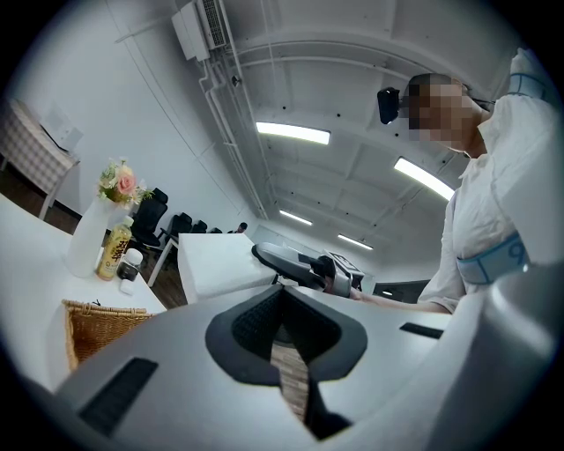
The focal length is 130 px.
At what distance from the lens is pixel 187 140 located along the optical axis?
1.932 metres

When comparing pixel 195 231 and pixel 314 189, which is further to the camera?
pixel 314 189

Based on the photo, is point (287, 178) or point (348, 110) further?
point (287, 178)

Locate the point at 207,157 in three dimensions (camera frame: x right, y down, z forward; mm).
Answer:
(-1607, -1428, 2524)

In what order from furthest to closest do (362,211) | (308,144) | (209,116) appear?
(362,211), (308,144), (209,116)

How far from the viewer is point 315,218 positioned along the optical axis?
5.257m

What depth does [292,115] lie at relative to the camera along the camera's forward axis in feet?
7.233

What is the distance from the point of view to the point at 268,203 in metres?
5.625

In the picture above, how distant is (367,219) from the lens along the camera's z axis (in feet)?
13.263

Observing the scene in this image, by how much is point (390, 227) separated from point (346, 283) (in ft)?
16.301

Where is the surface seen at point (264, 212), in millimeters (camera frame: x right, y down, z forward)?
(-621, -374, 4965)

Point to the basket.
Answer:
[95,329]

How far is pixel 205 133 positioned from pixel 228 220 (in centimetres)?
257.7

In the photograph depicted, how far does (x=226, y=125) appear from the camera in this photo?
197.6 cm

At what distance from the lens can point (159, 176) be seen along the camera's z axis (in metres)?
1.760

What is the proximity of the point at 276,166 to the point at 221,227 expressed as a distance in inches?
99.55

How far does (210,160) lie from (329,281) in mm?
3299

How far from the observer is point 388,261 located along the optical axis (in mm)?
4201
